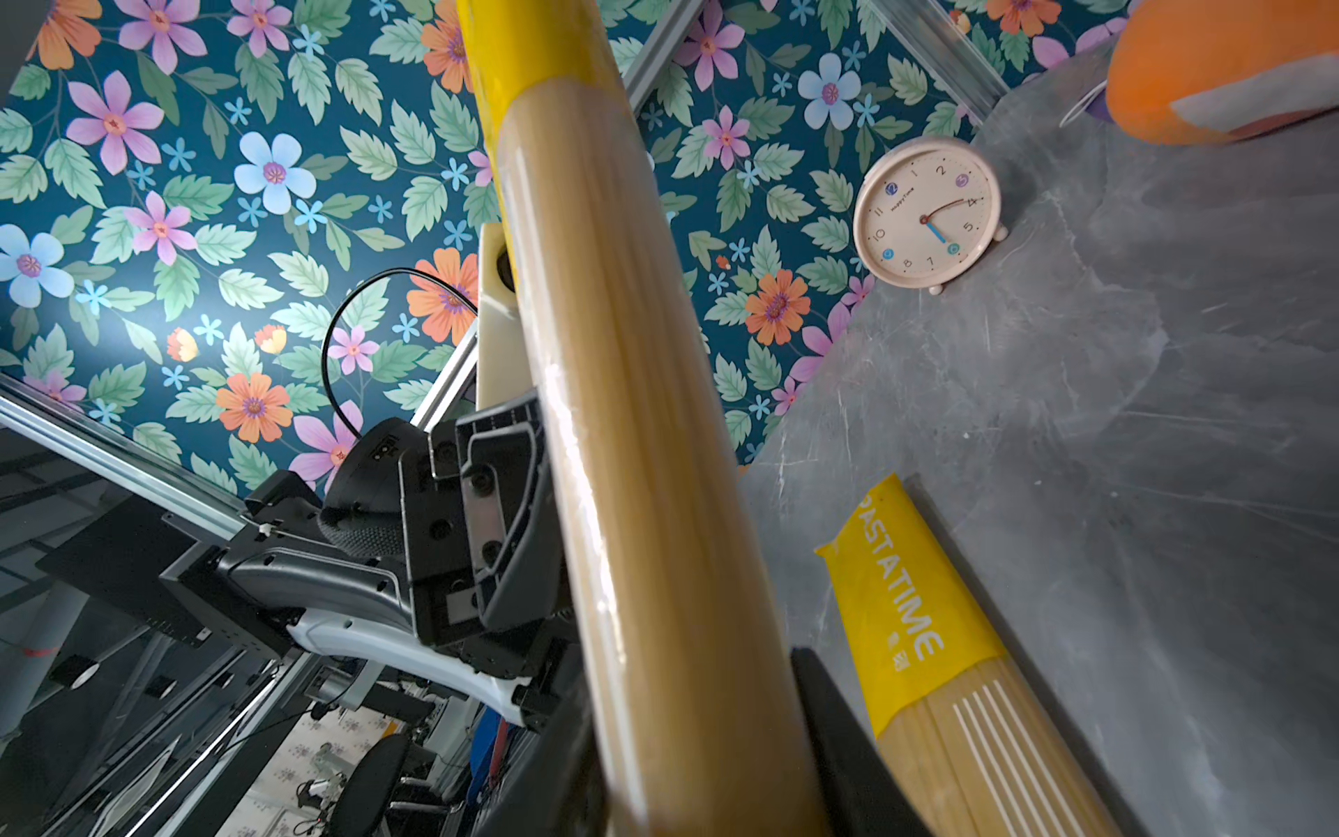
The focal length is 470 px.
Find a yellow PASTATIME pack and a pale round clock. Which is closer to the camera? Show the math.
Yellow PASTATIME pack: pixel (918, 629), depth ~ 26.0 cm
Pale round clock: pixel (927, 204), depth ~ 43.5 cm
Comparison: 26.0 < 43.5
Closer: yellow PASTATIME pack
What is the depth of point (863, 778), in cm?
6.3
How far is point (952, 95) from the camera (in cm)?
66.5
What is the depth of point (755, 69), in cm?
62.4
